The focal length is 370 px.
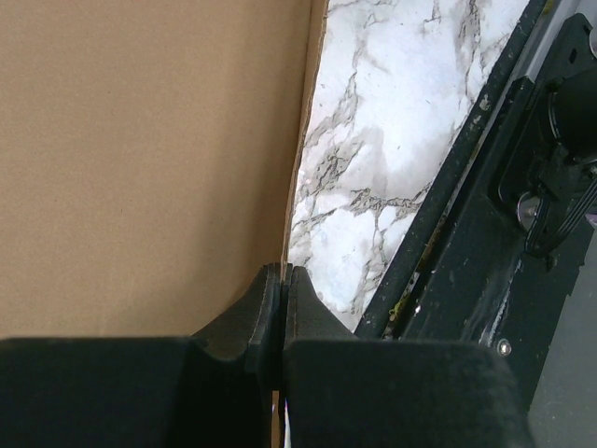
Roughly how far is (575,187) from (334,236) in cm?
21.1

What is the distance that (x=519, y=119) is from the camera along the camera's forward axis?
0.896ft

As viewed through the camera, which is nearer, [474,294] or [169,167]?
[169,167]

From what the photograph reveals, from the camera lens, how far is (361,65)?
21.5 cm

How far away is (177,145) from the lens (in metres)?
0.165

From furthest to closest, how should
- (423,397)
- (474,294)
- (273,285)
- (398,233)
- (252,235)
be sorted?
(474,294) → (398,233) → (252,235) → (273,285) → (423,397)

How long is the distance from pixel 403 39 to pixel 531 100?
0.122m

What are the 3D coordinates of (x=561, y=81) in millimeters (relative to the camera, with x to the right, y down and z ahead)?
(198, -112, 275)

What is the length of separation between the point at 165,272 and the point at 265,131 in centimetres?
8.3

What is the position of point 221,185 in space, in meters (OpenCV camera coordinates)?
(-0.038, -0.020, 0.172)

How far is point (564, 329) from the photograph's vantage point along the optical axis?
27.4 centimetres

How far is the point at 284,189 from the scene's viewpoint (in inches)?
7.30

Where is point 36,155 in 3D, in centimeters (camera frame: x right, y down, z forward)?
(-10.4, -2.9, 14.2)

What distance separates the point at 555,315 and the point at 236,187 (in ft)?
0.838

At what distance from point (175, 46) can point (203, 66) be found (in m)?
0.015

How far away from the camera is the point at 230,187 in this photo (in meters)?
0.174

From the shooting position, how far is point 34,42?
144 mm

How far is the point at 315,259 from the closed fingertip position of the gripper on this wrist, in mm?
47

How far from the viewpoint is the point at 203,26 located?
0.174 metres

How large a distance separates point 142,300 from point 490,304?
217 millimetres

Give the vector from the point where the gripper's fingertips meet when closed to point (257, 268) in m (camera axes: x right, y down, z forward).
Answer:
(-0.014, 0.000, 0.027)

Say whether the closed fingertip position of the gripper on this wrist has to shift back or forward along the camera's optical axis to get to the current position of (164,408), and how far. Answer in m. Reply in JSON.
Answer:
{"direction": "back", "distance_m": 0.116}

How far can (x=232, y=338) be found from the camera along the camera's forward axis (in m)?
0.077

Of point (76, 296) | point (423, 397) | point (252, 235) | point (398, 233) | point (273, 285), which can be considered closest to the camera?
point (423, 397)

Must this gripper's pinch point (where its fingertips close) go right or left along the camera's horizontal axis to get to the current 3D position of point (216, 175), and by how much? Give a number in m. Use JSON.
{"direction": "left", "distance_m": 0.033}

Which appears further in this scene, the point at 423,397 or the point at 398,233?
the point at 398,233
